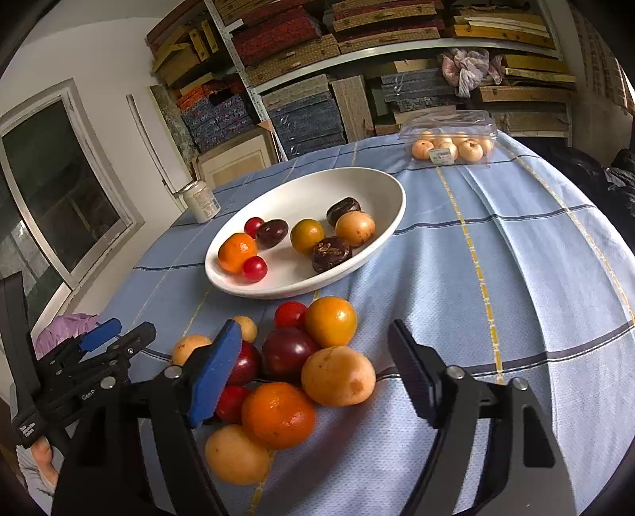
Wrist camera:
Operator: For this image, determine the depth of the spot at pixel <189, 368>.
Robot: 7.5 cm
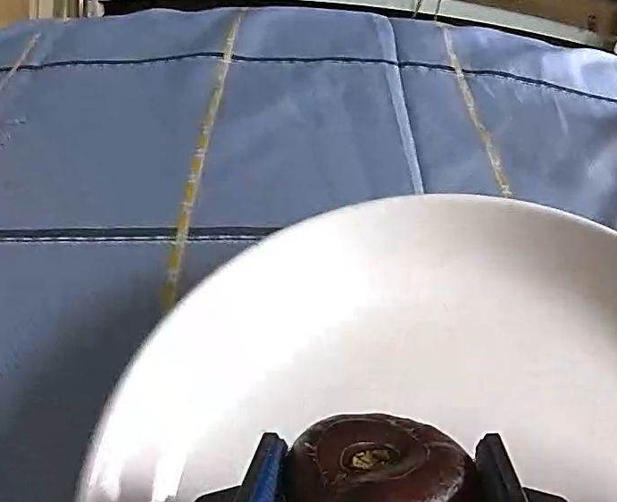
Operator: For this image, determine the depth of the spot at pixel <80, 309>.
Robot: 20.0 cm
